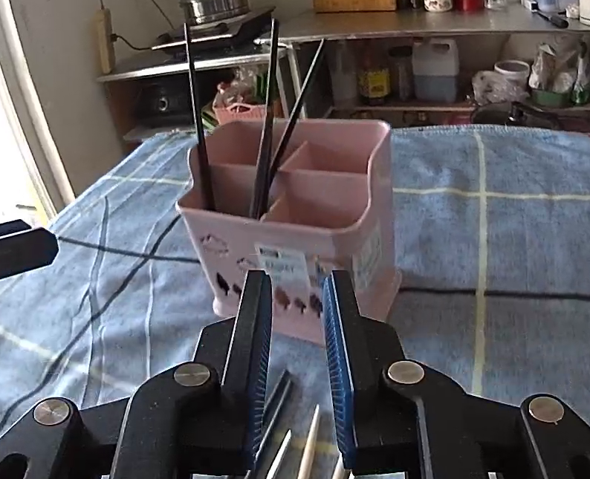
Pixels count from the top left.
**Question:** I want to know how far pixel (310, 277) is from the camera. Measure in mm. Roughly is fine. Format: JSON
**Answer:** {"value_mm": 315}

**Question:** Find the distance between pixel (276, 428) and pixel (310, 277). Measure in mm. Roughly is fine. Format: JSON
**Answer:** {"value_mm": 108}

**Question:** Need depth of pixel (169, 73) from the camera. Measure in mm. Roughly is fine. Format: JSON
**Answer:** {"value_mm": 1395}

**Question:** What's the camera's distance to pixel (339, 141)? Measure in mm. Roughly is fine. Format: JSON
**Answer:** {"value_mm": 343}

